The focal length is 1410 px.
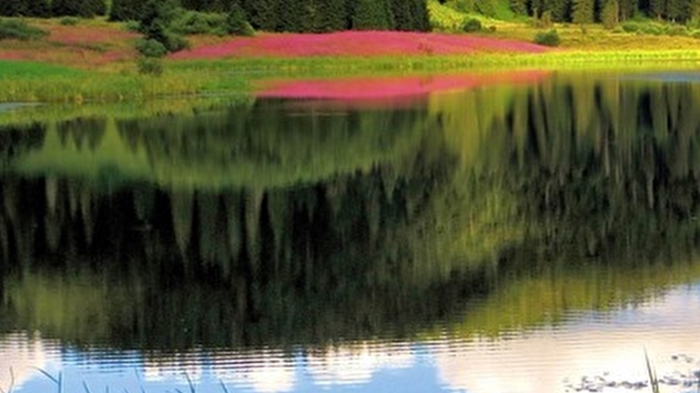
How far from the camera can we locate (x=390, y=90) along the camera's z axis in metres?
66.7

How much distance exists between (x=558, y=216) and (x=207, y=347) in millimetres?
10518

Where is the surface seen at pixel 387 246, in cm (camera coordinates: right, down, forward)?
(54, 73, 2045)

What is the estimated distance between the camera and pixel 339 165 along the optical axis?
32.0 meters

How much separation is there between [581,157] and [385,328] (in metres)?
19.3

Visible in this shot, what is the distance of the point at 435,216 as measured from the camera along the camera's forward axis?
77.2ft

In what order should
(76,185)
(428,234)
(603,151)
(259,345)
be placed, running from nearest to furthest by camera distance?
(259,345) → (428,234) → (76,185) → (603,151)

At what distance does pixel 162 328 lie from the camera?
15.2m

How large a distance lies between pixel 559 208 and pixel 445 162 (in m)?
8.00

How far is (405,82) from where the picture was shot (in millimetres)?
76484

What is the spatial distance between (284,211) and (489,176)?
628 centimetres

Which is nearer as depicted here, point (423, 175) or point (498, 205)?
point (498, 205)

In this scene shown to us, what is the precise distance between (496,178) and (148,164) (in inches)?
337

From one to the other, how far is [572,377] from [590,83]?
61156 millimetres

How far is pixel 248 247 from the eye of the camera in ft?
68.4

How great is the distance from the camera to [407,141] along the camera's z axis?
3778 cm

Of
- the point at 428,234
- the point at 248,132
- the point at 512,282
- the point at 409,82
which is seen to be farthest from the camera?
the point at 409,82

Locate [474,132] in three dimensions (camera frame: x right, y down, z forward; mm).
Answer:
(3634, -1869, 40938)

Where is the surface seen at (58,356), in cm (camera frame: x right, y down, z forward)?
(-287, 158, 1405)

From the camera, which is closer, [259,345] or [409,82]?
[259,345]

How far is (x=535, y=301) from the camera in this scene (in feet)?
52.9

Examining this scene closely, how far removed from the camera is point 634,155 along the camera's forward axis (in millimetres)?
33671
